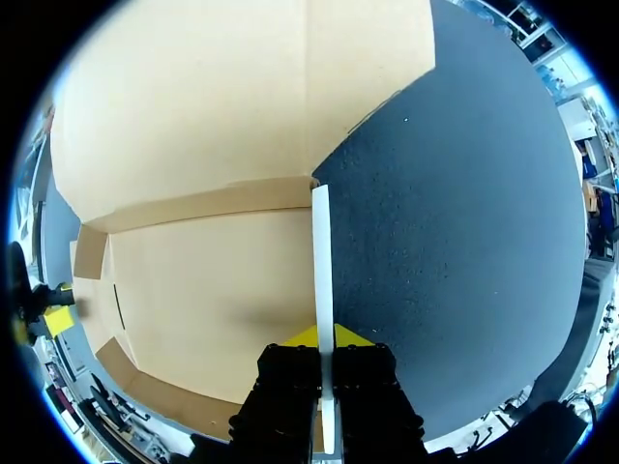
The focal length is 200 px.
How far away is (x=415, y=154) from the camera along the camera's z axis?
0.104 meters

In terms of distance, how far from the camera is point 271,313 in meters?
0.106

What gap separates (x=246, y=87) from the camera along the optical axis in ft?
0.326

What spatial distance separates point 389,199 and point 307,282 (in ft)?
0.208

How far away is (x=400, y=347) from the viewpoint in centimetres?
11.2

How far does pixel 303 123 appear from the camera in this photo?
0.102m

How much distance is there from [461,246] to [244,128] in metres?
0.154

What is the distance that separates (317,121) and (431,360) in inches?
6.81

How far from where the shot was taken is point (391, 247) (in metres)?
0.108

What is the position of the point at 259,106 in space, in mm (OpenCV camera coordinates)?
(-41, -89, 101)

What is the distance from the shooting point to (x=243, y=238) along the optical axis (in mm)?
104

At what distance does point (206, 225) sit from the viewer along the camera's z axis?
0.341 ft

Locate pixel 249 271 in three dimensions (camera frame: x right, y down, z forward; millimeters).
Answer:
(-41, 13, 105)

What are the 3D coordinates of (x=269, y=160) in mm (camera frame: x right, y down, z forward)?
(-31, -49, 104)

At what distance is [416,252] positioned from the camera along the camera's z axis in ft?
0.355

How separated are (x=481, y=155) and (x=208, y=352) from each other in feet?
0.781

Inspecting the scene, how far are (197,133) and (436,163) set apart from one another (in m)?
0.157

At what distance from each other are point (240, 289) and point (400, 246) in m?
0.093
